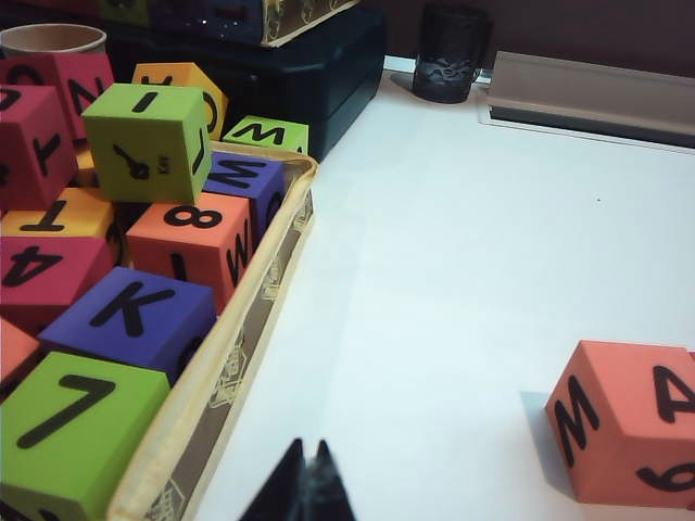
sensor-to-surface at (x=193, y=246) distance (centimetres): 25.2
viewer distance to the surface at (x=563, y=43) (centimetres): 62.5
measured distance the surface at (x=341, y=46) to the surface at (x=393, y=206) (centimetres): 15.2
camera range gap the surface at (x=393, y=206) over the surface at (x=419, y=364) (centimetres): 13.4
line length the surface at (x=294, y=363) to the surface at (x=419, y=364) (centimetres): 6.9
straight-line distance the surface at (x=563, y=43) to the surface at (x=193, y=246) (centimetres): 57.4
